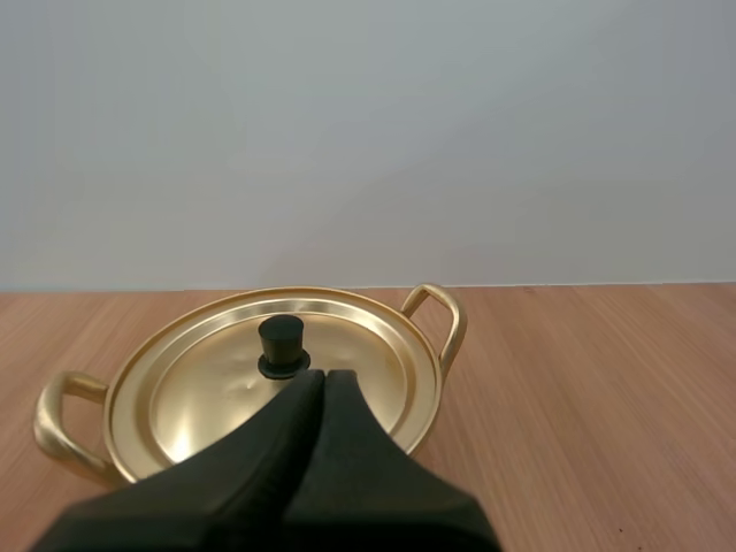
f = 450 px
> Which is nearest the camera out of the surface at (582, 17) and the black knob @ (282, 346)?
the black knob @ (282, 346)
